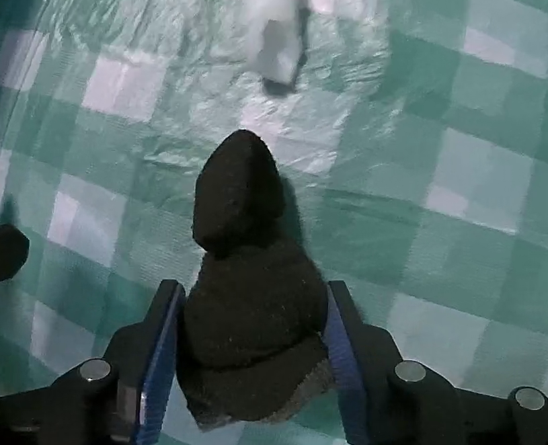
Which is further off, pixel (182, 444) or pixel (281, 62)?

Pixel (182, 444) is deeper.

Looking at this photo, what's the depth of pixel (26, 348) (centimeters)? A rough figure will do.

It's roughly 17 cm from the lens.

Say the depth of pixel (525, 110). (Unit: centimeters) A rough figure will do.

13 cm or so.

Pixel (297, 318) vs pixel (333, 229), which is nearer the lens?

Pixel (297, 318), I think.

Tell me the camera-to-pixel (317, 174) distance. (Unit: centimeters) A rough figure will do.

It's about 14 cm away.

